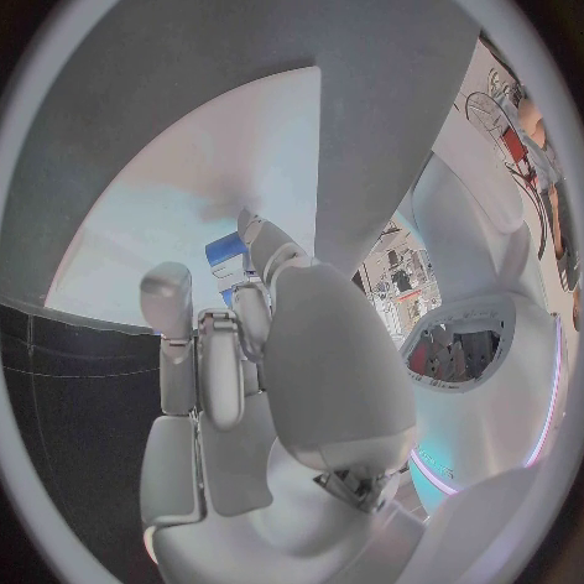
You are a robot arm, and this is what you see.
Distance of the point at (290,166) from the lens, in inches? 4.0
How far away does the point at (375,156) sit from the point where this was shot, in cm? 11.2
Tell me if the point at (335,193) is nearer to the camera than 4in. no
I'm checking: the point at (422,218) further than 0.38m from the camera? no
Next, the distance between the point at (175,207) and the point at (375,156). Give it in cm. 16.1
